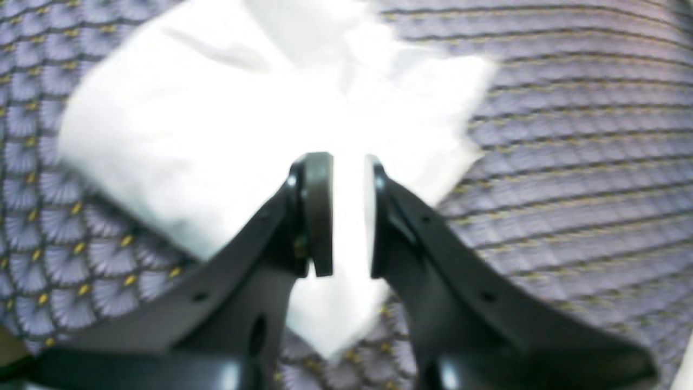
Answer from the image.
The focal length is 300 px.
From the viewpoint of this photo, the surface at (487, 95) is 25.9 cm away.
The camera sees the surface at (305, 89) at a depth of 23.2 cm.
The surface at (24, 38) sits 20.7 cm from the camera.
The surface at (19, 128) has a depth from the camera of 20.0 cm.
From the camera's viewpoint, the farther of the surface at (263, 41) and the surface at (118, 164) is the surface at (263, 41).
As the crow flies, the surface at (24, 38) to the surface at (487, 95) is 35.9 cm.
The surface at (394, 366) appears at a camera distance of 21.2 cm.
